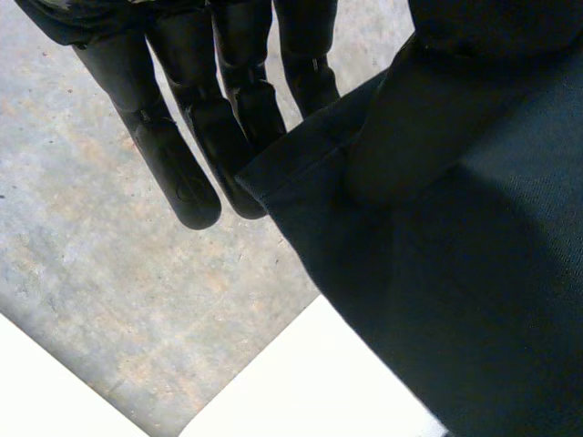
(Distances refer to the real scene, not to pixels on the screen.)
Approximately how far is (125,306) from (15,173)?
0.26m

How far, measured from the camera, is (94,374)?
582 mm

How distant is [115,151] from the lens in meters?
0.56

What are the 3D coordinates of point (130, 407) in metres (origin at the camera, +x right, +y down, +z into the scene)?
(-0.272, 0.314, 0.598)

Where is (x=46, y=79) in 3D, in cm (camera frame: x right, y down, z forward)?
(-37.2, -21.4, 53.4)

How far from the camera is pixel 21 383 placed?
19.65 inches

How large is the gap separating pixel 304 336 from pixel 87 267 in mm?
363

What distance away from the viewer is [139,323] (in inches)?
23.23

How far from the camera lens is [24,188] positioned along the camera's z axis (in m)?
0.54

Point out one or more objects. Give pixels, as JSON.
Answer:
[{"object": "shorts", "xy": [455, 274]}]

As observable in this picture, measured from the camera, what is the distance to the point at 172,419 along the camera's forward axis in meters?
0.61

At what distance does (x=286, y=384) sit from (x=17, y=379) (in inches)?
14.93

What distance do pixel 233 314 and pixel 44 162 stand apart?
0.38 metres

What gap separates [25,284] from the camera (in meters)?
0.55

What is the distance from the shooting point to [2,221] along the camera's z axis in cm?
53.7
